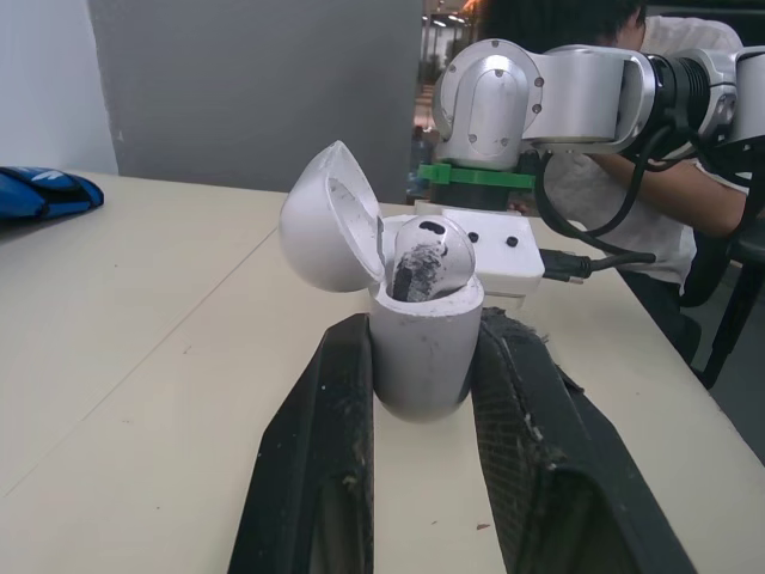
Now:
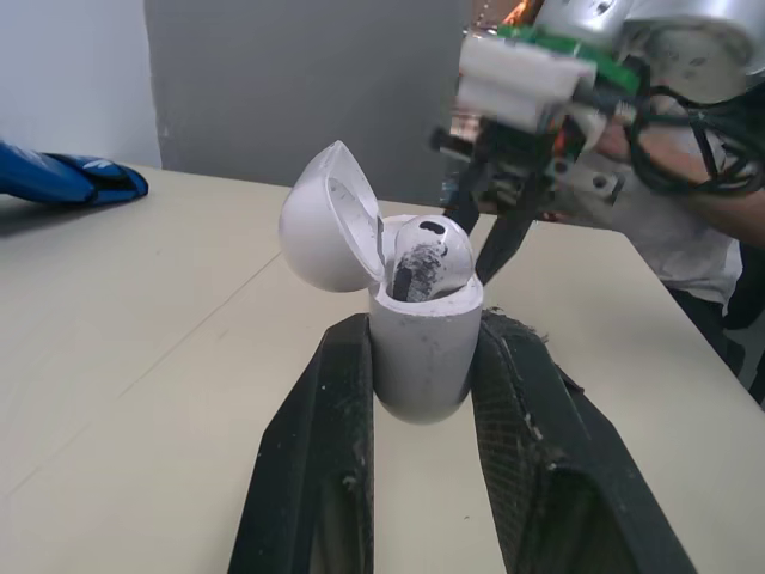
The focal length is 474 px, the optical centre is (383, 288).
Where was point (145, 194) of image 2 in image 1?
[100, 204]
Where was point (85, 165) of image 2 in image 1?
[34, 178]
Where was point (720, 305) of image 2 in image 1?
[677, 285]
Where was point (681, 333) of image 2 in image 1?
[635, 320]
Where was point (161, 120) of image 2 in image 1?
[115, 124]
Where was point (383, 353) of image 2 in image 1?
on the gripper
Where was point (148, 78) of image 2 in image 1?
[98, 81]
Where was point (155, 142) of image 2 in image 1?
[110, 148]
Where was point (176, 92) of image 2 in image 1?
[128, 95]
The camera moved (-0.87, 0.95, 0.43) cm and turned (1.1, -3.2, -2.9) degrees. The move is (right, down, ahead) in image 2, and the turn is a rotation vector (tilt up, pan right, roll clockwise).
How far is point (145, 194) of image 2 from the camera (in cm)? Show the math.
Match in image 1: (100, 204)
Lens distortion: small
Without the rotation = (100, 204) rotated by (-1.1, 3.2, 2.9) degrees = (140, 203)
Parallax in y = 203 - 194 = 9 px, too small to triangulate
Estimated depth ≈ 59.7 cm
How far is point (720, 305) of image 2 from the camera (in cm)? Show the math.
Match in image 1: (677, 285)
Lens distortion: small
Without the rotation = (677, 285) rotated by (-1.1, 3.2, 2.9) degrees = (715, 310)
Parallax in x = 715 - 720 = -5 px, too small to triangulate
Estimated depth ≈ 89.9 cm
